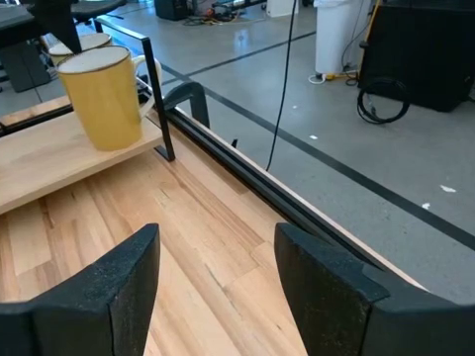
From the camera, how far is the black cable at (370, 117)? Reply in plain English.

From the lens, the black cable at (370, 117) is about 1956 mm away.

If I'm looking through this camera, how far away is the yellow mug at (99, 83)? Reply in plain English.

The yellow mug at (99, 83) is at a depth of 387 mm.

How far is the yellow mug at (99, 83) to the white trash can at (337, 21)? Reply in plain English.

The yellow mug at (99, 83) and the white trash can at (337, 21) sit about 2472 mm from each other.

